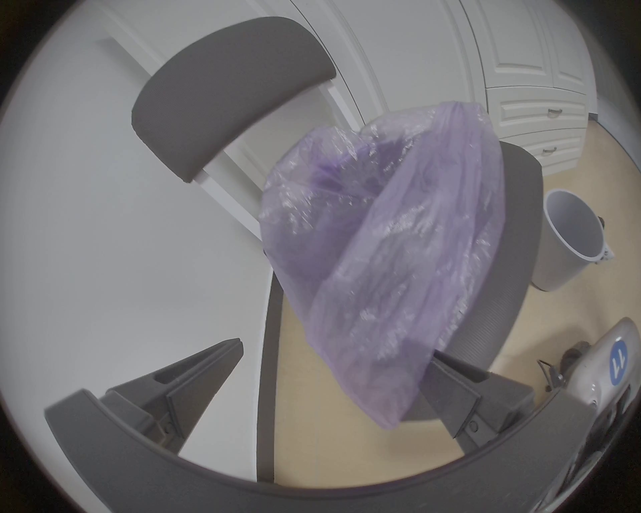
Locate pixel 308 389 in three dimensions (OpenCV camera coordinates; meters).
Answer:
(-0.043, 0.490, 0.545)

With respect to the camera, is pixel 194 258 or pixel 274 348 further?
pixel 274 348

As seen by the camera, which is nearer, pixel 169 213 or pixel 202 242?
pixel 169 213

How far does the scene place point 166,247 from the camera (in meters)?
0.414

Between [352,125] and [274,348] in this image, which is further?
[274,348]

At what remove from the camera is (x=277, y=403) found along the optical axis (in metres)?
0.563

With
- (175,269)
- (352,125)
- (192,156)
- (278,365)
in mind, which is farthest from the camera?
(278,365)

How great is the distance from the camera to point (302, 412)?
1.638ft

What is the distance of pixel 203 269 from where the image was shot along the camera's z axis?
1.698 ft

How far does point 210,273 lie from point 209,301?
0.099 metres

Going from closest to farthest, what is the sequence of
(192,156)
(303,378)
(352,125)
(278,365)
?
(192,156) < (352,125) < (303,378) < (278,365)

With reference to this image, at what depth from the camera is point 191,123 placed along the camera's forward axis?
183 millimetres

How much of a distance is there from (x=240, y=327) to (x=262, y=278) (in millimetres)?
248

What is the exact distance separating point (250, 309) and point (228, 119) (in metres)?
0.630

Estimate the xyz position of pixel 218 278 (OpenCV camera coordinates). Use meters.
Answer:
(-0.364, 0.075, 0.562)

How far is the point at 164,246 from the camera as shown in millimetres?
408

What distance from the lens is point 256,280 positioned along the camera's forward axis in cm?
72.9

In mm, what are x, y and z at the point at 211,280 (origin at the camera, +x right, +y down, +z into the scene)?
(-375, 78, 536)

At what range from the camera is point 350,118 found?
341 millimetres

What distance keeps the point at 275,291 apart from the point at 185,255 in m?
0.432

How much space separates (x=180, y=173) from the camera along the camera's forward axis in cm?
21.6

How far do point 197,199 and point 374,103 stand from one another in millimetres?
661

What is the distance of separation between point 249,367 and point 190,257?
1.470 ft
